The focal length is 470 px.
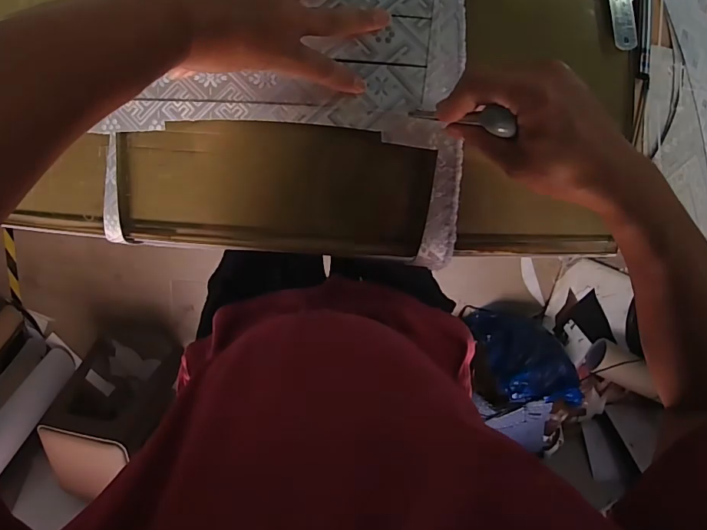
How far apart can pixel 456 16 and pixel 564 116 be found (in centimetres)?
15.4

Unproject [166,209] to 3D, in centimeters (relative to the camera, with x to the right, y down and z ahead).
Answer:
(-16.3, -4.5, 38.5)

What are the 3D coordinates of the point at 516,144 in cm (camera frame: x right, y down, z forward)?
(10.0, -6.9, 26.5)

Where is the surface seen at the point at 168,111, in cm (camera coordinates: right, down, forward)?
(-15.2, -12.4, 35.1)

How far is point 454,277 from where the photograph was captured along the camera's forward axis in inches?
55.22

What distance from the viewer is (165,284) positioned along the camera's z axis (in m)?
1.425

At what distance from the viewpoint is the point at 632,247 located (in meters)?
0.267

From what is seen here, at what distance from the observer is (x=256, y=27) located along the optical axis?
0.839 feet

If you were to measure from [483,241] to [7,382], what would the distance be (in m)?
1.569

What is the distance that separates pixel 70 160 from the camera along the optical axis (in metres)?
0.361

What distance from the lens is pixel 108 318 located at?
4.768ft

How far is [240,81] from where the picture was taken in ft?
1.133

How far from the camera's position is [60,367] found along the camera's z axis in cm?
138.2

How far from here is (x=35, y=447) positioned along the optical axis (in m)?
1.149
